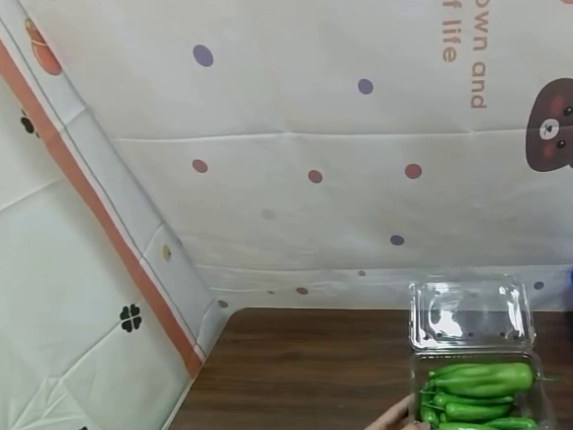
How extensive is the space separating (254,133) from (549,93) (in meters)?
0.324

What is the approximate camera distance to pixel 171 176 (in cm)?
63.6

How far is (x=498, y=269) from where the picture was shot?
0.623 metres

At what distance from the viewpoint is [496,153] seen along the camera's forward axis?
48.2 centimetres

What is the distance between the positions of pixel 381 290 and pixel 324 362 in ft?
0.497

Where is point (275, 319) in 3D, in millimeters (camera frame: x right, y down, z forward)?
(-17, 201, 802)

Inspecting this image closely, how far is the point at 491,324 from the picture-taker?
23.69 inches

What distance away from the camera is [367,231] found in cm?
62.1

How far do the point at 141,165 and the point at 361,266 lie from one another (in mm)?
323

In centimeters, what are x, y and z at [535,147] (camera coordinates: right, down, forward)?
(27.2, -8.5, 46.4)

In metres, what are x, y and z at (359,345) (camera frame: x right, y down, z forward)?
(0.116, 0.235, 0.722)

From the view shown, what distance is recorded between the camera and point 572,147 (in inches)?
17.88

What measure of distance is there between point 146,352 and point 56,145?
311mm

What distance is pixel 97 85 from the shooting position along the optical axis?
22.27 inches

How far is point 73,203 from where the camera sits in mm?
534

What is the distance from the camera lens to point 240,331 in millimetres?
786
